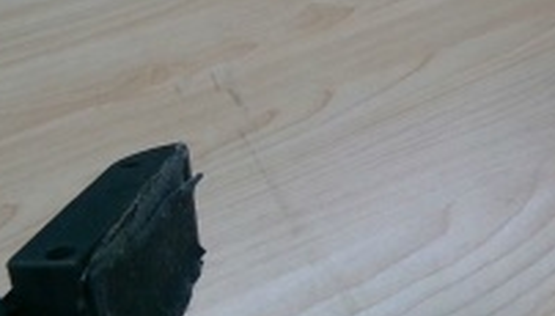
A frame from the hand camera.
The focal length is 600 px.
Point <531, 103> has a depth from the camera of 31.3 cm.
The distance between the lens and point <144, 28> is 38.6 cm.
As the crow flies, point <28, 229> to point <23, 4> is 18.4 cm.
